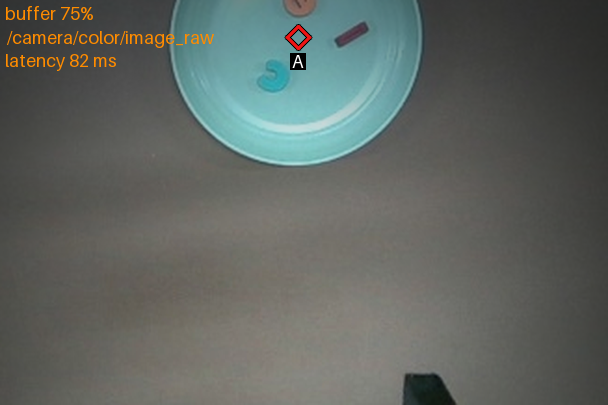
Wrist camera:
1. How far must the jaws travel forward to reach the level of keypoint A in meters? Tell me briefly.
Roughly 0.429 metres.
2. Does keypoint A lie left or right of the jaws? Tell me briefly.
It's right for keypoint A.
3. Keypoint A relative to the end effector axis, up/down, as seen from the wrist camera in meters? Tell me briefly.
0.089 metres up in the wrist view.
